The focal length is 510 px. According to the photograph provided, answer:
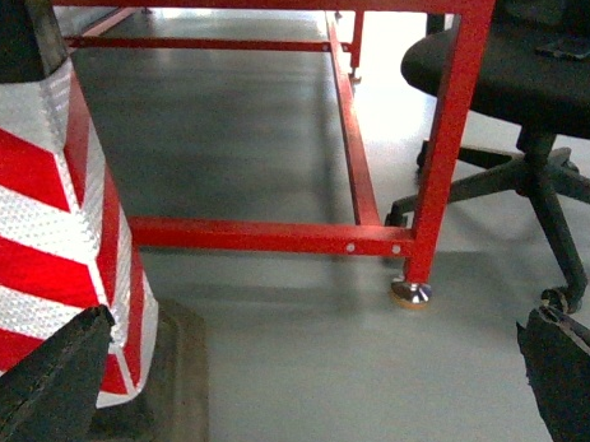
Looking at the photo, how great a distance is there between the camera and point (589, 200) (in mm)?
1130

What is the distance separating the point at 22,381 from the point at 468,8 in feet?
2.405

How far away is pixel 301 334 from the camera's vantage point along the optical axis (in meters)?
0.913

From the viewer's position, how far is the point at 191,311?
90.9cm

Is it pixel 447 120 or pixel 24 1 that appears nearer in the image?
pixel 24 1

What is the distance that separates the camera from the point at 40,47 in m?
0.467

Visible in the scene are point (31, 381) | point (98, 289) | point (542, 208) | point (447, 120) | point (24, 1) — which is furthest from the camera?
point (542, 208)

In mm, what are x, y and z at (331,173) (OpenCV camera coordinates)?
(99, -130, 1410)

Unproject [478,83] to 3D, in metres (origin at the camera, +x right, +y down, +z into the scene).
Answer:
(0.300, -0.227, 0.848)

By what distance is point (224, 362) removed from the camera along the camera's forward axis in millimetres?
849

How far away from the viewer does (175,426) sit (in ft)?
2.342

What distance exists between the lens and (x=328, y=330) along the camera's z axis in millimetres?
922

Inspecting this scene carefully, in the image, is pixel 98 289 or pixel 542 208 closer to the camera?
pixel 98 289

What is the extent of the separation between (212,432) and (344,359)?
0.251 m

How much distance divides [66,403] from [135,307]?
63.7cm

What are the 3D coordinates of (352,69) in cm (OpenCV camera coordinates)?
(23.4, -62.8, 210.9)

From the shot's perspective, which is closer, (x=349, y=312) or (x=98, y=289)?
(x=98, y=289)

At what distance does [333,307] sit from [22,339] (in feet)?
1.811

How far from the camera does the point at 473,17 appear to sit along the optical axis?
27.13 inches

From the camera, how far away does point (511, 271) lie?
108.4cm

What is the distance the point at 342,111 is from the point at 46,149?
1.058 m

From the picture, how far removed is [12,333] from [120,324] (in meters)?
0.122

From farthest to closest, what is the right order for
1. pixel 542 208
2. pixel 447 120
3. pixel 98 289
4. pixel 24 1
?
1. pixel 542 208
2. pixel 447 120
3. pixel 98 289
4. pixel 24 1
